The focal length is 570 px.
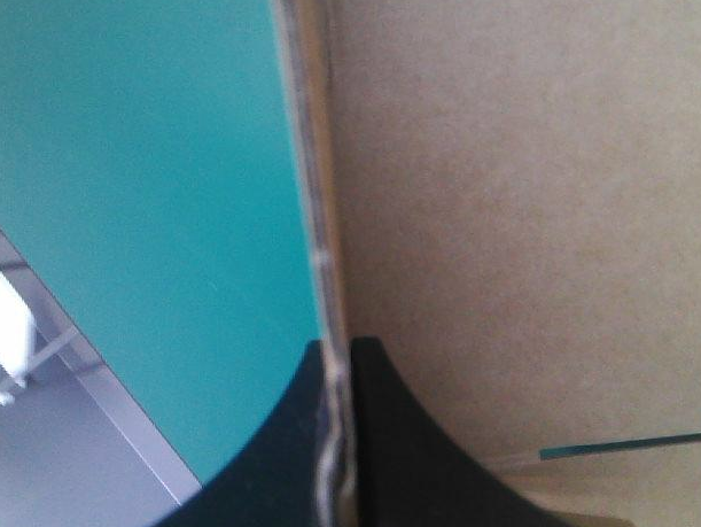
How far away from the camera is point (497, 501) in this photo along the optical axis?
65 millimetres

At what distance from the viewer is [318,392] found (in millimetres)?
94

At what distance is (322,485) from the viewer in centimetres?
7.3

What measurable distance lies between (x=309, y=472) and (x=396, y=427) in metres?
0.016

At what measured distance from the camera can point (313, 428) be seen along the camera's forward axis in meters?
0.084

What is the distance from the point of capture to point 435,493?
6.8cm

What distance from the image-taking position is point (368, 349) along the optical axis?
0.111m

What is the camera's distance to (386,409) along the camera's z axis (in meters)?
0.089

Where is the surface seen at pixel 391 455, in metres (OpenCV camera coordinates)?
(0.005, 0.025, 0.077)

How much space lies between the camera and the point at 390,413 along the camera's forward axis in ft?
0.286

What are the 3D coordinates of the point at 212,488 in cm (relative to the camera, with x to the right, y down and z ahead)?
(-1.6, 2.7, 7.0)

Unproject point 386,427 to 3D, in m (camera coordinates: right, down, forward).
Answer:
(0.005, 0.024, 0.084)

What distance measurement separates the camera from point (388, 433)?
0.270 ft

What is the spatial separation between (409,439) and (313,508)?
0.020m
